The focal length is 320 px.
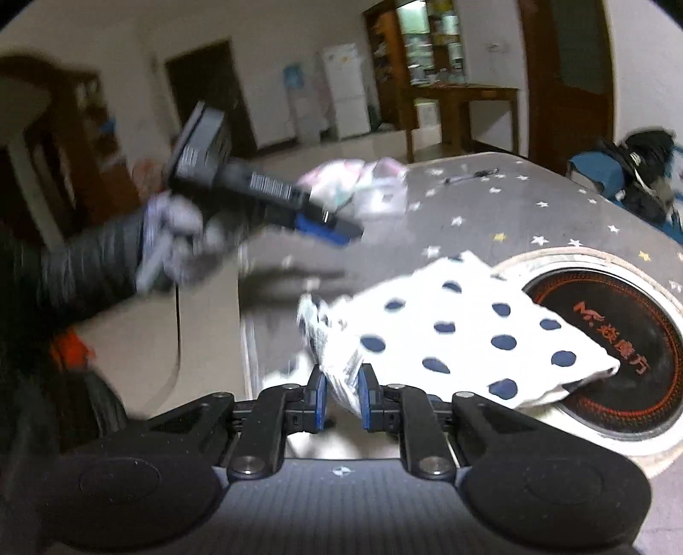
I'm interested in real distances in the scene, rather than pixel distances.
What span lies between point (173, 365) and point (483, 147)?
3.173 meters

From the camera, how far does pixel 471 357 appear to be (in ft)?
0.720

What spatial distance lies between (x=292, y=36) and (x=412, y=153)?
290.6cm

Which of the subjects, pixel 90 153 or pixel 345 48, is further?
pixel 345 48

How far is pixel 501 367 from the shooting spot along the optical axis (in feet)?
0.684

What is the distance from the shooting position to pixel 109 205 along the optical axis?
2.691 meters

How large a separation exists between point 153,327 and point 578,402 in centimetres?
196.3

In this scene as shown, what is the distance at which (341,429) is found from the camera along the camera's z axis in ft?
0.743

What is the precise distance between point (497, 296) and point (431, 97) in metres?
2.555

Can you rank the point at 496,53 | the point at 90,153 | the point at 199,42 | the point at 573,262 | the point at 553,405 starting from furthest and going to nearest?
the point at 199,42, the point at 90,153, the point at 496,53, the point at 573,262, the point at 553,405

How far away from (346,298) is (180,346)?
141.1 cm

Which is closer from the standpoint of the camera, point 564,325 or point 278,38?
point 564,325

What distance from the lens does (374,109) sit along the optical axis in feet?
14.253

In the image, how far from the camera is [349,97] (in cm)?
388.2

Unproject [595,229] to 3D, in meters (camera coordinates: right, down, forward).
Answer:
(0.415, -0.107, 0.386)

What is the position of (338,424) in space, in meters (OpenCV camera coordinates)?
(-0.002, 0.099, 0.230)

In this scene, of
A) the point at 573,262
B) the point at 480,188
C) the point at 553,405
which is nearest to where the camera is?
the point at 553,405

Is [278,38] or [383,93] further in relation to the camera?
[383,93]

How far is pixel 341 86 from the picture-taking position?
3751mm

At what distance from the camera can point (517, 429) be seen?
66mm

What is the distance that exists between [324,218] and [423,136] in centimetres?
414.5

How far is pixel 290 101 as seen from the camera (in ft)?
13.363

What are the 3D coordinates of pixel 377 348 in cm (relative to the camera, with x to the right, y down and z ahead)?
(2.6, 3.9, 23.2)
